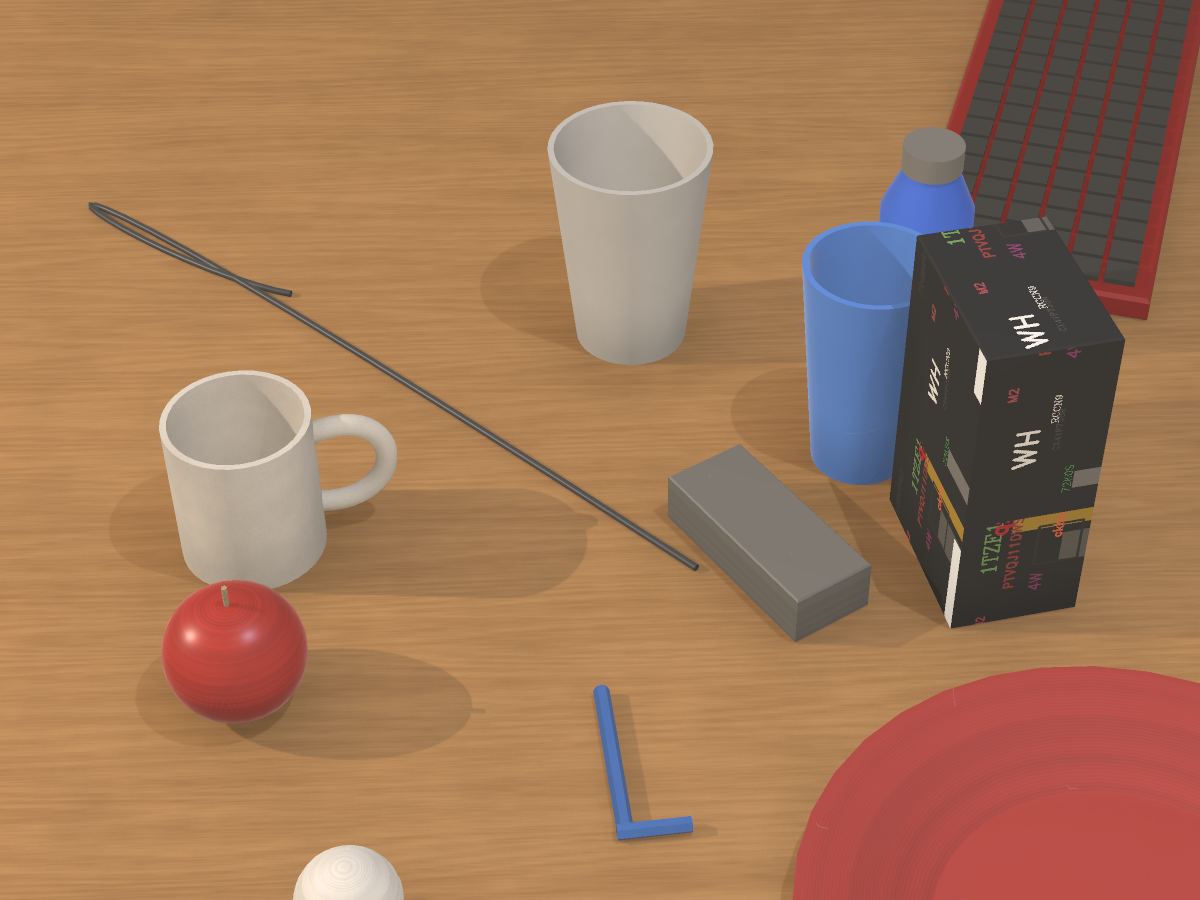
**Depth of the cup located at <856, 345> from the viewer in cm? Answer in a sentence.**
The depth of the cup located at <856, 345> is 99.7 cm.

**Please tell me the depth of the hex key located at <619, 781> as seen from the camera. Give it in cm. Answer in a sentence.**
The camera is separated from the hex key located at <619, 781> by 92.1 cm.

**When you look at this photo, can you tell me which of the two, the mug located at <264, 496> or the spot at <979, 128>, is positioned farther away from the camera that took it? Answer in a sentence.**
Of the mug located at <264, 496> and the spot at <979, 128>, the one farther from the camera is the spot at <979, 128>.

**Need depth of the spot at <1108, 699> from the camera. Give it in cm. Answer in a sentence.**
The distance between the lens and the spot at <1108, 699> is 93.7 cm.

